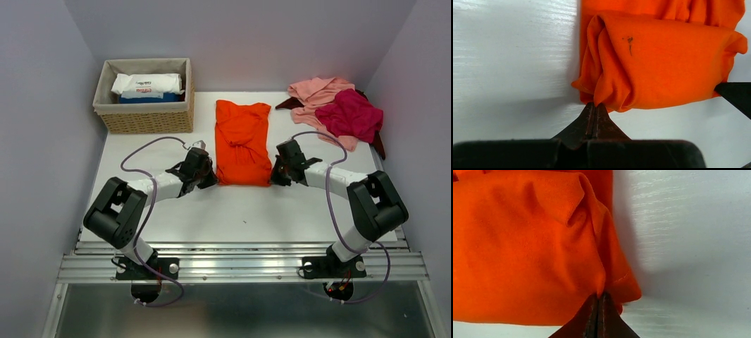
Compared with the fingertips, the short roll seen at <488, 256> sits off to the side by 2.4 in to the left.
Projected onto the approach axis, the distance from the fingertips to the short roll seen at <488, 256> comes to 0.8 in.
